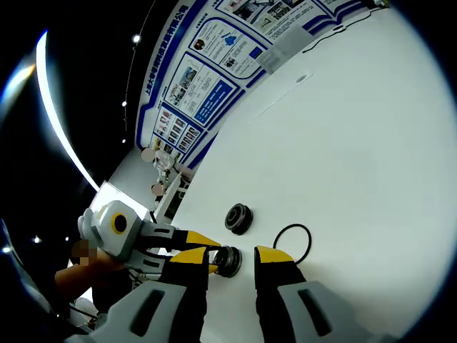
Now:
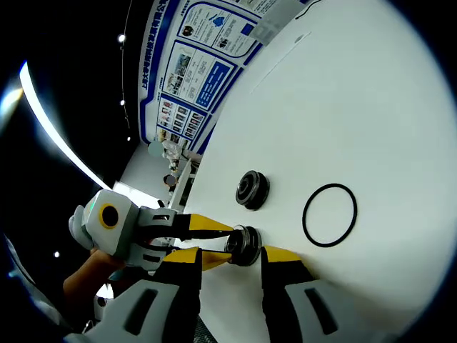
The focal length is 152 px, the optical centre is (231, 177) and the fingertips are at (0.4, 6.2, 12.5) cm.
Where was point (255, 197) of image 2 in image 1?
[241, 225]
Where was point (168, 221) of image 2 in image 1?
[168, 234]
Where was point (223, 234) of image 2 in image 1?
[213, 248]
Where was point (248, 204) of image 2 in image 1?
[234, 229]
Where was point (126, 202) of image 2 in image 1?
[133, 214]
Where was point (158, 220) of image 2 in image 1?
[159, 232]
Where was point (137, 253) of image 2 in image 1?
[137, 257]
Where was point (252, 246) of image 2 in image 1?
[234, 262]
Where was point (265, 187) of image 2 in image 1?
[249, 218]
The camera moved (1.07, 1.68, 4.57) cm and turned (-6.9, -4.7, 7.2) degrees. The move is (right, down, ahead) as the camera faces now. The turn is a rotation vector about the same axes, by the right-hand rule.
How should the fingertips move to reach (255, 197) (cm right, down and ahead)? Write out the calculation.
Match in image 1: (241, 225)
Lens distortion: small
Without the rotation = (241, 225) rotated by (6.9, 4.7, -7.2) degrees = (258, 204)
Parallax in y = 204 − 197 = 7 px, too small to triangulate
Depth by eye ≈ 15.5 cm
Right of the camera = (x − centre x) × depth ÷ focal length = (255 − 231) × 15.5 ÷ 152 = 2.4 cm
Down from the camera = (y − centre y) × depth ÷ focal length = (197 − 177) × 15.5 ÷ 152 = 2.0 cm
From the fingertips = (right, down, depth) − fingertips = (2.4, 2.0, 15.5) − (0.4, 6.2, 12.5) = (2.0, -4.2, 3.0) cm
Between the fingers? no
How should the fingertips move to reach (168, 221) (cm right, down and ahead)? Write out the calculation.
Match in image 1: (168, 234)
Lens distortion: large, but it mostly cancels out here
Without the rotation = (168, 234) rotated by (6.9, 4.7, -7.2) degrees = (190, 219)
Parallax in x = 190 − 168 = 22 px
Pixels from centre = 190 − 231 = -41 px
Depth = (focal length × move right − pixels from centre × move ahead) ÷ parallax = (152 × 1.07 − (-41) × 4.57) ÷ 22 = (162.64 − (-187.37)) ÷ 22 = 350.01 ÷ 22 = 15.9 cm
Right of the camera ≈ -7.3 cm
Down from the camera ≈ 5.1 cm
From the fingertips = (right, down, depth) − fingertips = (-7.3, 5.1, 15.9) − (0.4, 6.2, 12.5) = (-7.7, -1.1, 3.4) cm
Between the fingers? no
